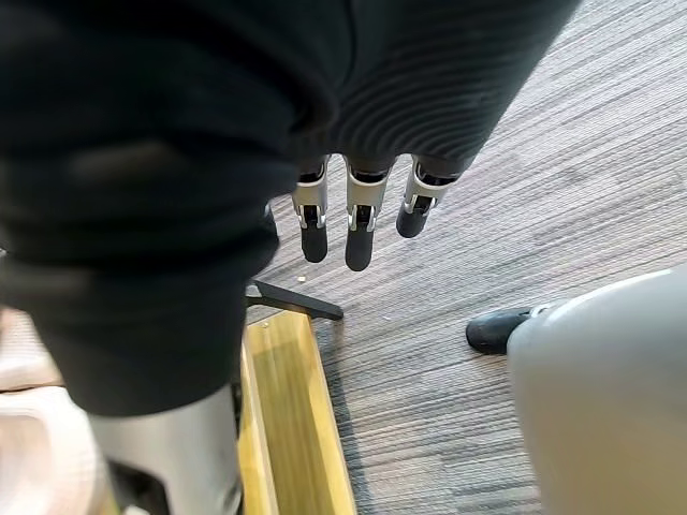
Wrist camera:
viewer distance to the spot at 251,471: 354 millimeters
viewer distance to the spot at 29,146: 35 millimeters
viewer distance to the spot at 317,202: 125 millimeters
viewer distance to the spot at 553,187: 517 millimeters
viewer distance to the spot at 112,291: 44 millimeters
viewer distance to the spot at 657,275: 143 millimeters
